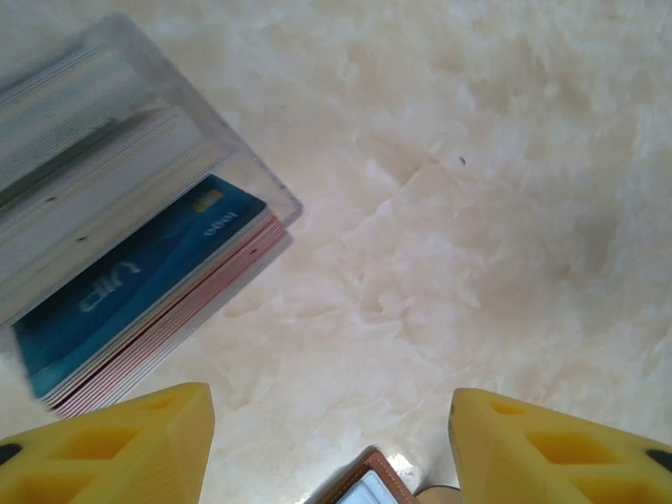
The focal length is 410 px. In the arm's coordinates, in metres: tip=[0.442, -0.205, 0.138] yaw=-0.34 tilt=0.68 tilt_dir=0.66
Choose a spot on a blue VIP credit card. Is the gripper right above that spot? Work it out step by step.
Blue VIP credit card: pixel (87, 314)
Going straight down, the gripper lands at: (234, 348)
Error right in the image ~ -0.058 m
Error up in the image ~ 0.019 m
Image right, in the arm's axes = (cos(yaw), sin(yaw)) = (cos(-0.34), sin(-0.34)) = (0.943, -0.333)
Image up, in the arm's axes = (-sin(yaw), cos(yaw)) = (0.333, 0.943)
Move = error right * image right + error up * image up = -0.058 * (0.943, -0.333) + 0.019 * (0.333, 0.943) = (-0.048, 0.037) m
Goal = tip + move = (0.442, -0.205) + (-0.048, 0.037) = (0.394, -0.168) m
Distance to move = sqrt((-0.048)**2 + 0.037**2) = 0.061 m
Lined up (within 0.02 m)? 0.061 >= 0.02, so no
